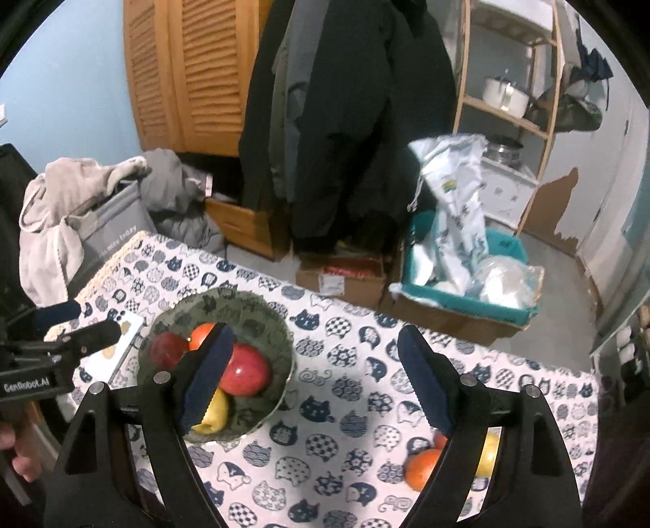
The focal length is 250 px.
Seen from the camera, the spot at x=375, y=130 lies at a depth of 48 cm.
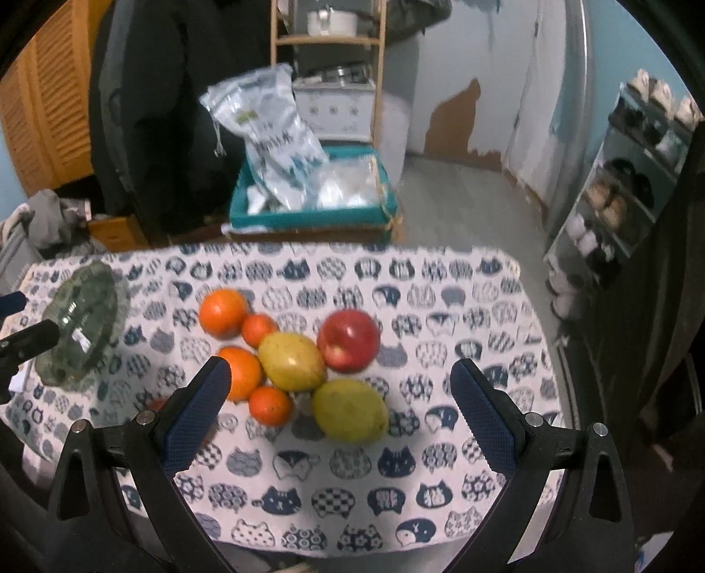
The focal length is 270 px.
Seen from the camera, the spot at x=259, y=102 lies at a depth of 47 cm.
